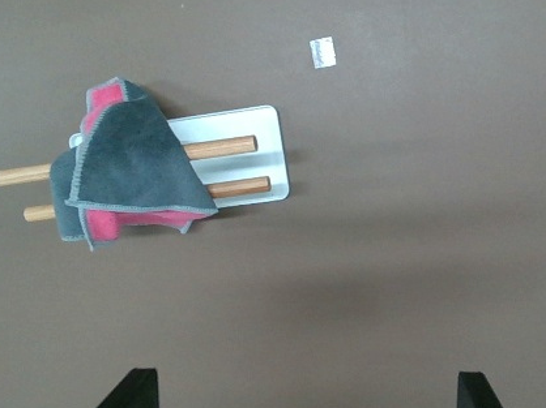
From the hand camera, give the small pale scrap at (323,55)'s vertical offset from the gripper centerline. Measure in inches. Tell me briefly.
A correction of 6.8 inches up.
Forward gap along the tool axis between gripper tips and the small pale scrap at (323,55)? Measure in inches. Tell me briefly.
The small pale scrap at (323,55) is 15.7 inches ahead.
